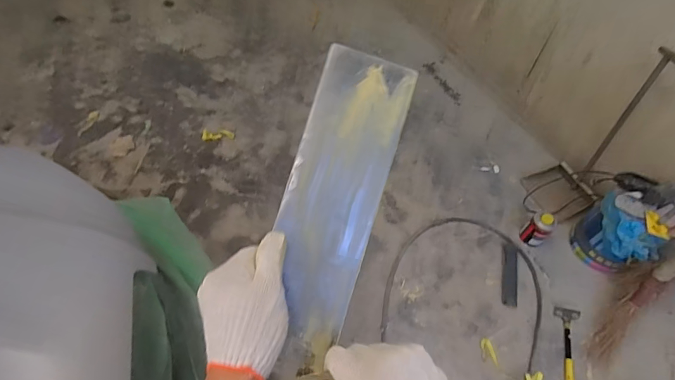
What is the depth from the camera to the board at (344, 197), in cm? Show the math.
Edges: (373, 55), (291, 335)
Physical size parallel to the image plane ≈ 30.4 cm
Size in the image = sqrt((373 - 291)^2 + (335 - 55)^2) = 292 px
Focal length ≈ 370 px
Depth = focal length * physical size / size in the image = 370 * 30.4 / 292 = 38.5 cm
